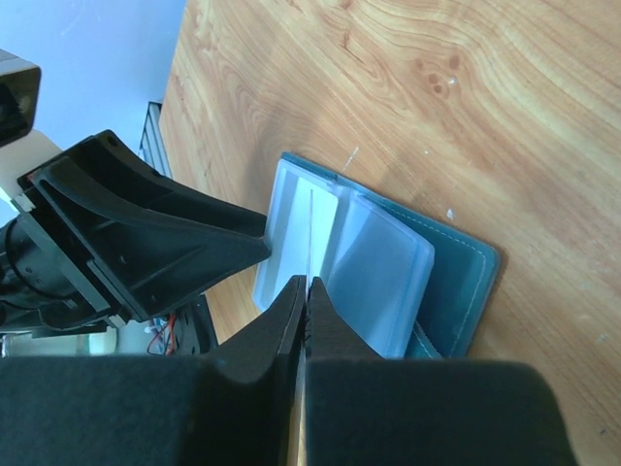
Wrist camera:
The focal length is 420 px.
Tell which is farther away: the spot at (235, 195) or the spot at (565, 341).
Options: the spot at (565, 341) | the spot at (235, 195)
the spot at (235, 195)
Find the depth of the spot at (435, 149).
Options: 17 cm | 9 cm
17 cm
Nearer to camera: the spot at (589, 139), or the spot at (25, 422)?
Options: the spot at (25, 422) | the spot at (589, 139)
the spot at (25, 422)
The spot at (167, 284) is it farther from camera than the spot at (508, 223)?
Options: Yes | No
Yes
